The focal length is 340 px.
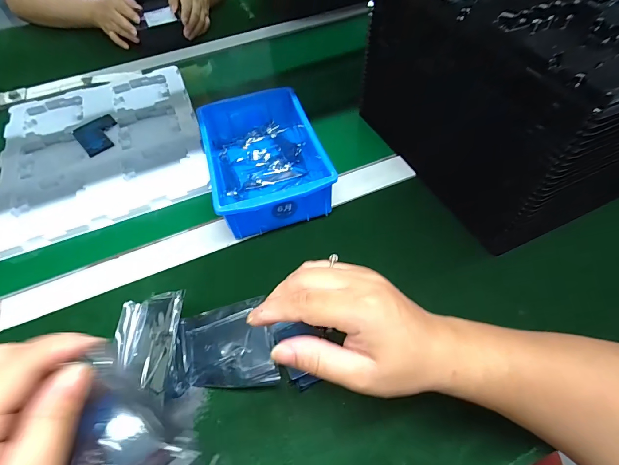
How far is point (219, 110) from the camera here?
46.5cm

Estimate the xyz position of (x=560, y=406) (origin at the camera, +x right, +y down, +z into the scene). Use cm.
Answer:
(16.2, 11.2, 21.9)

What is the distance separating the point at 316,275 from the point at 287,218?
0.184m

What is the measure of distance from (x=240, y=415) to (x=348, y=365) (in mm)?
150

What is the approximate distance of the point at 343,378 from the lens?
0.194 metres

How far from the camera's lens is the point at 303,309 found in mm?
195

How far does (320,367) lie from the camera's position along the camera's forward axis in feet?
0.641

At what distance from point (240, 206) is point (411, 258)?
0.721 feet

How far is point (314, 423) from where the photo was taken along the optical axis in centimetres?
28.5

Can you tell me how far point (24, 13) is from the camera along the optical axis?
748 mm

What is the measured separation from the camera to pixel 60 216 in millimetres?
436

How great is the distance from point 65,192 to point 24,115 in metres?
0.222

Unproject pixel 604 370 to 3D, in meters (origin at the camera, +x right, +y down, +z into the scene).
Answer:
(0.189, 0.088, 0.217)

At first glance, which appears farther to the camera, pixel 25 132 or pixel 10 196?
pixel 25 132

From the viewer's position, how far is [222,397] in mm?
299

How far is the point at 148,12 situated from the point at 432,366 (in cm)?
84.2

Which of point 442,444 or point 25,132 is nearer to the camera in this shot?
point 442,444

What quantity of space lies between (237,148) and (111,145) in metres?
0.186

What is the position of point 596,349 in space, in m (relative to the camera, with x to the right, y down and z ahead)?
(0.192, 0.078, 0.226)

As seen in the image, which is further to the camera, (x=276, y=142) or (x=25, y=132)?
(x=25, y=132)

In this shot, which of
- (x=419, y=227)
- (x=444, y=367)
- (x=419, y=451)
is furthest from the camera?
(x=419, y=227)

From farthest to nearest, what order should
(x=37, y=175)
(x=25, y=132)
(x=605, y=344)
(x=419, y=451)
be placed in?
1. (x=25, y=132)
2. (x=37, y=175)
3. (x=419, y=451)
4. (x=605, y=344)

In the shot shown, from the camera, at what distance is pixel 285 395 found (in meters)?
0.297
